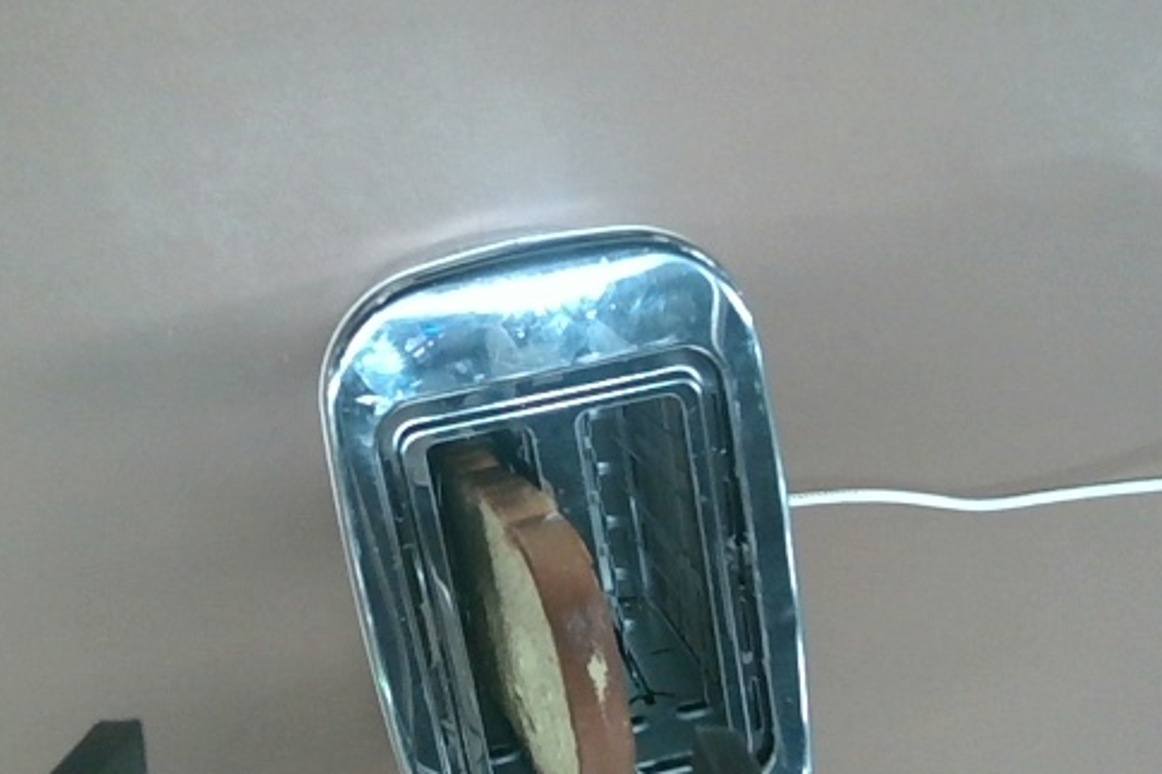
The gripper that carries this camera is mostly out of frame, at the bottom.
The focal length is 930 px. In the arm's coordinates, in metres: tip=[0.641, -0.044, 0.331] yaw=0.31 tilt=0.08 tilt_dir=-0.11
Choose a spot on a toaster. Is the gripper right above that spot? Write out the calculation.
Toaster: pixel (377, 528)
Where the gripper would land: (418, 521)
Gap right in the image ≈ -0.013 m
Gap up in the image ≈ -0.002 m
Image right, in the arm's axes = (cos(yaw), sin(yaw)) = (cos(0.31), sin(0.31)) = (0.952, 0.305)
Image up, in the arm's axes = (-sin(yaw), cos(yaw)) = (-0.305, 0.952)
Move = gap right × image right + gap up × image up = -0.013 × (0.952, 0.305) + (-0.002) × (-0.305, 0.952) = (-0.012, -0.006) m
Target = tip + move = (0.641, -0.044) + (-0.012, -0.006) = (0.629, -0.050) m
Length of the move = √((-0.012)² + (-0.006)²) = 0.013 m
Lined up (within 0.02 m)? 0.013 < 0.02, so yes
